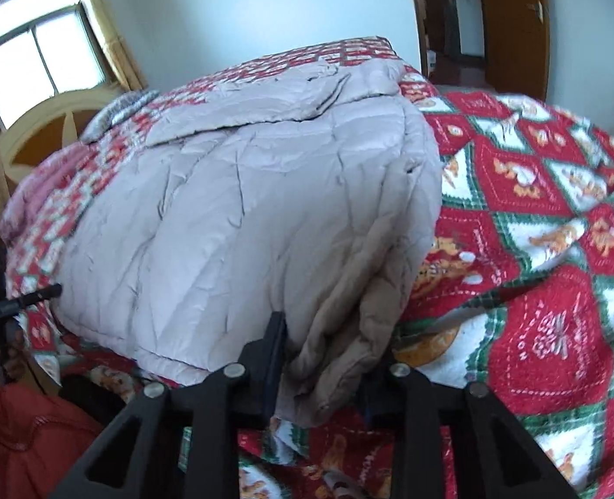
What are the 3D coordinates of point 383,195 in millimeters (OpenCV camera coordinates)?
(42, -30, 141)

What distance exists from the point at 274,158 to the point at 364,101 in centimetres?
13.3

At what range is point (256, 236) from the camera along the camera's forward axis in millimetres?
192

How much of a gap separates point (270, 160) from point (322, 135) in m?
0.060

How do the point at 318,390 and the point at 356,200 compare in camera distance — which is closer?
the point at 318,390

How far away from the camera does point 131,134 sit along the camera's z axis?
0.729m

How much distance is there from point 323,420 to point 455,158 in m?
0.217

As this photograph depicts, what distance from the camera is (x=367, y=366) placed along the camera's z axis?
3.34 inches

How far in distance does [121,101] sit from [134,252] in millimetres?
1768

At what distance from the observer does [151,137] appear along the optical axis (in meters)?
0.389

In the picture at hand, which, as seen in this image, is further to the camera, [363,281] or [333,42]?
[333,42]

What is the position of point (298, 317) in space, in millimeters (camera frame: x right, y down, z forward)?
(-4, 29, 113)

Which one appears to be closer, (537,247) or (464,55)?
(537,247)

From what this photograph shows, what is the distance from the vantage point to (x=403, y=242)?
115 mm

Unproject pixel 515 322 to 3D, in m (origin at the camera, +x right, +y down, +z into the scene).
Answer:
(0.104, 0.037, 0.100)

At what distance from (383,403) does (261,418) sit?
36 mm

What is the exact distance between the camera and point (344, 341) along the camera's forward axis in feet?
0.328

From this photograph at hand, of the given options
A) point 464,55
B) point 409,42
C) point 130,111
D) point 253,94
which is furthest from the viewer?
point 464,55

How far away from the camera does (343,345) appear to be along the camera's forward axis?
9.9 cm

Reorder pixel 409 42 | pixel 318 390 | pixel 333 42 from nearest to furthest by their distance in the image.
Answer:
pixel 318 390 → pixel 333 42 → pixel 409 42

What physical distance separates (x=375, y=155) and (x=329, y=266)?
0.338 feet

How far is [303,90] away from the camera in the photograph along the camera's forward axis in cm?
34.0

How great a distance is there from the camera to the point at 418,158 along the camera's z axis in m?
0.161
